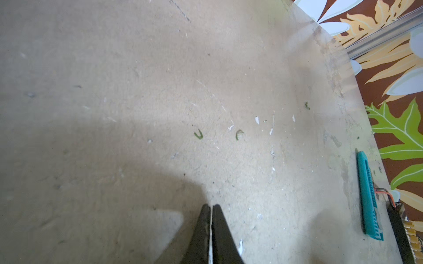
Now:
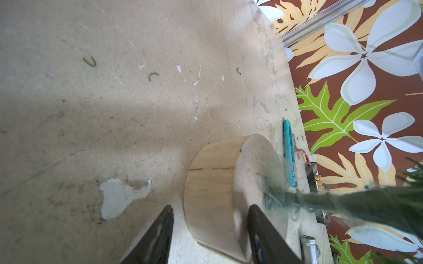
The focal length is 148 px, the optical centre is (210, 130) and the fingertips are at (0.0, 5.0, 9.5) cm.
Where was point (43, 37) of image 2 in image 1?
[172, 123]
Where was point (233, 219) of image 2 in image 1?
out of view
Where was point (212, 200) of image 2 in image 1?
out of view
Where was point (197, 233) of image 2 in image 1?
out of view
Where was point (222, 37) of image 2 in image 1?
[290, 74]
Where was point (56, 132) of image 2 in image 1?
[181, 204]
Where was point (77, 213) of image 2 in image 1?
out of view
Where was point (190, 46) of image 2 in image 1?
[264, 94]
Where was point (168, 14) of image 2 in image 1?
[246, 69]
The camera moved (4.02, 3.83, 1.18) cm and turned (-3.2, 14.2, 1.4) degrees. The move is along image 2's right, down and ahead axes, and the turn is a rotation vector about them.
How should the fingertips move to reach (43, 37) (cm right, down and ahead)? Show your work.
Match in image 1: (172, 123)
Lens distortion: small
With the camera's turn undone = (172, 123) rotated by (3.2, -14.2, -1.4) degrees = (129, 115)
Shift in x = 129 − 43 = 86 px
Pixels from centre = 129 − 210 = -81 px
Depth = (focal length × move right − pixels from centre × move ahead) ÷ shift = (148 × 4.02 − (-81) × 1.18) ÷ 86 = (594.96 − (-95.58)) ÷ 86 = 690.54 ÷ 86 = 8.0 cm
Right of the camera ≈ -9.1 cm
Down from the camera ≈ -4.7 cm
From the fingertips = (right, down, depth) − fingertips = (-9.1, -4.7, 8.0) − (0.0, 5.0, 9.5) = (-9.1, -9.7, -1.5) cm
Is that point where the fingertips would close? no
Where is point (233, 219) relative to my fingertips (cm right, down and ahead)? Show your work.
Match in image 1: out of view, so can't triangulate
Estimated depth ≈ 9.0 cm
Right of the camera ≈ 1.4 cm
Down from the camera ≈ 5.1 cm
From the fingertips = (right, down, depth) − fingertips = (1.4, 5.1, 9.0) − (0.0, 5.0, 9.5) = (1.4, 0.1, -0.5) cm
Is that point where the fingertips would close? yes
